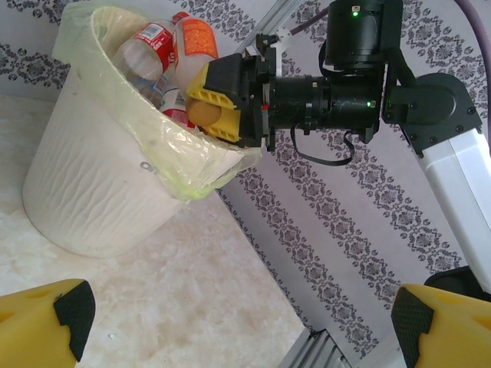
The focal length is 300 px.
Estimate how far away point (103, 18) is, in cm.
37.6
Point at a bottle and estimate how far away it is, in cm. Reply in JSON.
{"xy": [195, 44], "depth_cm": 36.8}
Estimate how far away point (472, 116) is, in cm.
27.1
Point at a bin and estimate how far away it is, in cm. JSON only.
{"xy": [115, 169], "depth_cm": 35.0}
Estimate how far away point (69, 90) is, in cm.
34.5
